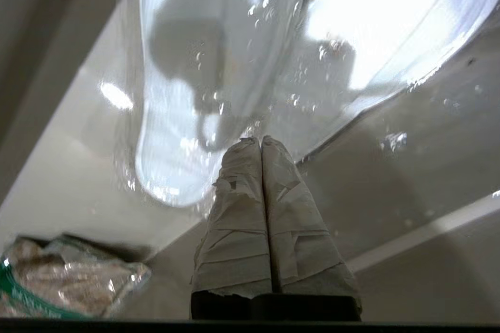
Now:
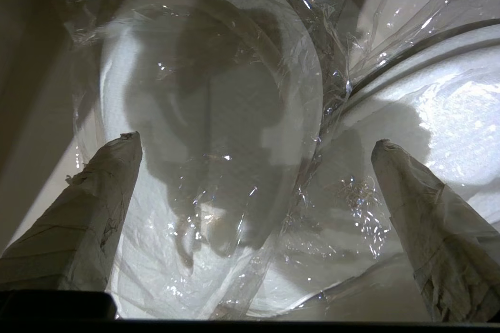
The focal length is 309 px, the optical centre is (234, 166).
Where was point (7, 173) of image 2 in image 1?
[45, 58]
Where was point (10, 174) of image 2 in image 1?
[47, 59]
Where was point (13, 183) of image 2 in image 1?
[49, 69]
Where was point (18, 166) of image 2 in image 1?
[55, 51]
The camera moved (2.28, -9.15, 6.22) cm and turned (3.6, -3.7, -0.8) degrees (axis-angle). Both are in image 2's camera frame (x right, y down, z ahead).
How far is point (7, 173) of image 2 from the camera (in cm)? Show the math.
Match in image 1: (45, 58)
Lens distortion: small
With the camera's turn undone = (45, 58) rotated by (-3.6, 3.7, 0.8) degrees = (76, 80)
Shift in y = 80 - 173 = -93 px
Pixels from centre = 80 - 166 = -86 px
Depth = (focal length * move down - pixels from centre * move ahead) / shift = (309 * (-9.15) - (-86) * 6.22) / (-93) = (-2827.35 - (-534.92)) / (-93) = -2292.43 / (-93) = 24.6 cm
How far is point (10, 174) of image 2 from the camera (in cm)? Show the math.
Match in image 1: (47, 59)
Lens distortion: small
With the camera's turn undone = (47, 59) rotated by (-3.6, 3.7, 0.8) degrees = (78, 81)
Shift in y = 81 - 174 = -93 px
Pixels from centre = 81 - 166 = -85 px
Depth = (focal length * move down - pixels from centre * move ahead) / shift = (309 * (-9.15) - (-85) * 6.22) / (-93) = (-2827.35 - (-528.7)) / (-93) = -2298.65 / (-93) = 24.7 cm
